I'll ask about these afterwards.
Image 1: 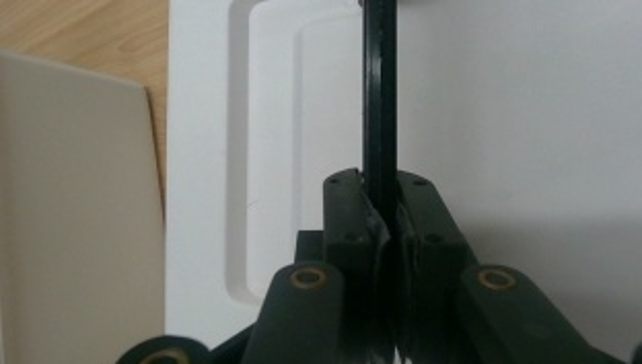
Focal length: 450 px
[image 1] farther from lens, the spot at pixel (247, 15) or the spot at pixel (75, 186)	the spot at pixel (75, 186)
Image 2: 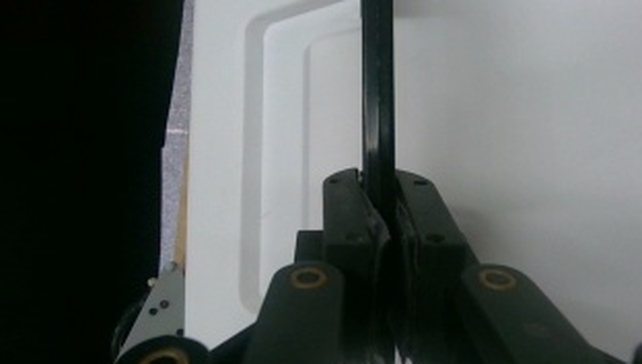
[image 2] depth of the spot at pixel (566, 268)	157 mm
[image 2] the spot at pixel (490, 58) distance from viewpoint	177 mm
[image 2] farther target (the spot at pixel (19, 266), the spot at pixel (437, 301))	the spot at pixel (19, 266)
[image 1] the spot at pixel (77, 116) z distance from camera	307 mm
